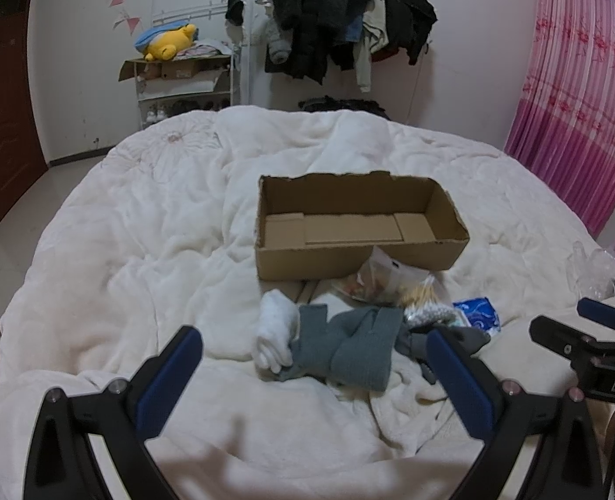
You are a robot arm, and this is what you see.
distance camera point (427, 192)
15.4 in from the camera.
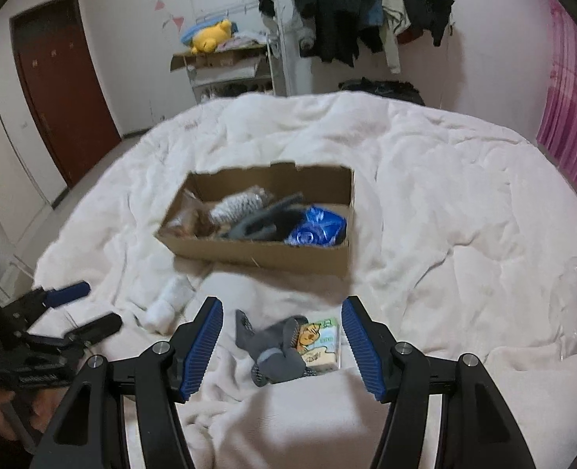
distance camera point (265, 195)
13.1 in from the camera.
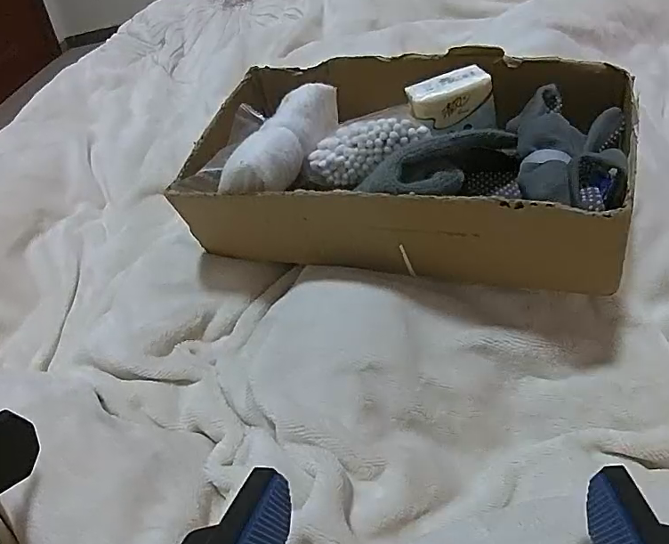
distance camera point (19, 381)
10.7 in from the camera.
